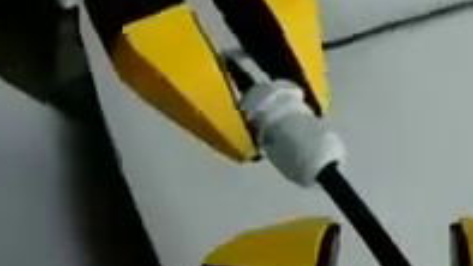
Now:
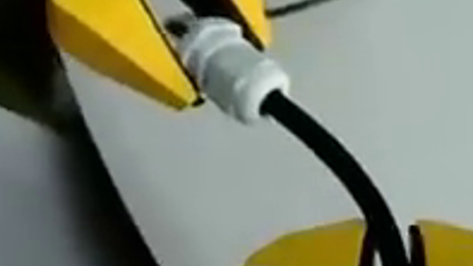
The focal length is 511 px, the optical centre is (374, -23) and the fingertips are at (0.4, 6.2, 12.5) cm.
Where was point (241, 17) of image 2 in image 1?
[305, 81]
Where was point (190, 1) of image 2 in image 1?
[258, 58]
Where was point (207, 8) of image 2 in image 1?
[275, 68]
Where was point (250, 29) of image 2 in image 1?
[312, 93]
